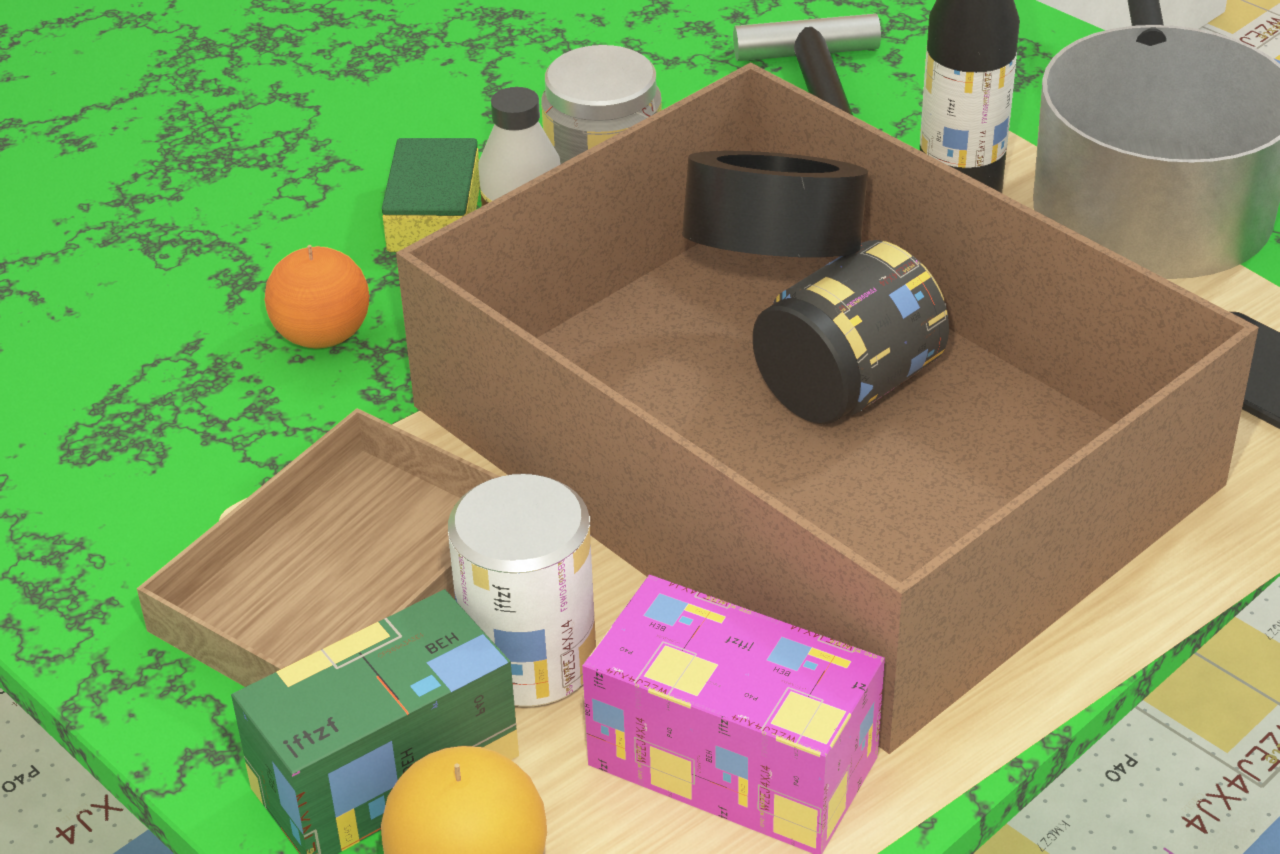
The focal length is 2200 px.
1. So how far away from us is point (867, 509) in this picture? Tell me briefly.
From the lens, point (867, 509) is about 1.30 m away.
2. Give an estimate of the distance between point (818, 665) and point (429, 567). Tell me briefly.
distance from point (818, 665) to point (429, 567) is roughly 0.27 m
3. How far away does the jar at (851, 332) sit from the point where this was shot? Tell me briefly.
The jar at (851, 332) sits 1.31 m from the camera.
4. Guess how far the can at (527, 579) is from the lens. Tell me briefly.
In this image, the depth of the can at (527, 579) is roughly 1.12 m.
